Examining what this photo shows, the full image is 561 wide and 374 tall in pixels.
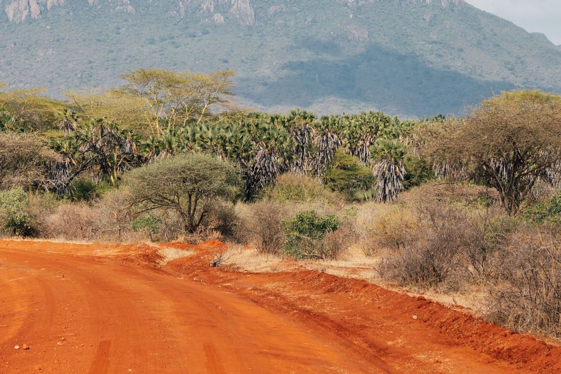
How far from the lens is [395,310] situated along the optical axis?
16803 mm

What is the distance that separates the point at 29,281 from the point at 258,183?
36.7m

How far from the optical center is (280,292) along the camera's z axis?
20474mm

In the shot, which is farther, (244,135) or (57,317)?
(244,135)

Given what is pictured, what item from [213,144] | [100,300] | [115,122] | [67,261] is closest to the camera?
[100,300]

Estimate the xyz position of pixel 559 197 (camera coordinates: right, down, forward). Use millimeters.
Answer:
(6691, 225, 19202)

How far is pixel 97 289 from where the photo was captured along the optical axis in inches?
751

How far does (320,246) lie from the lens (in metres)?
26.4

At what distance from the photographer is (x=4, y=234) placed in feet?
122

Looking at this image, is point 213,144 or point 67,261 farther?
point 213,144

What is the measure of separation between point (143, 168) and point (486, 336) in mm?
23251

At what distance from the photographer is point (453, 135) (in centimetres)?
3106

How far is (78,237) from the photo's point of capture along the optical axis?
3627 centimetres

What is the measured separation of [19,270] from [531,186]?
19857 mm

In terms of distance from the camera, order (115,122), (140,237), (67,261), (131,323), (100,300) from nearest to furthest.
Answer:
(131,323)
(100,300)
(67,261)
(140,237)
(115,122)

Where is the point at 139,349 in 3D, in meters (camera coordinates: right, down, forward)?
(-2.19, 2.48, 12.33)

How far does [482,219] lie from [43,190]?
3687cm

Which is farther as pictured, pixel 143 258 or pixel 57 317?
pixel 143 258

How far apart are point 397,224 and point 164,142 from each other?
1246 inches

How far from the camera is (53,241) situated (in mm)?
33374

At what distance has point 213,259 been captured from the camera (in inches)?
1052

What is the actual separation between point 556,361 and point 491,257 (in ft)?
19.9

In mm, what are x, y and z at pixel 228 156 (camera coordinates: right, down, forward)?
(-3580, -2113, 53959)
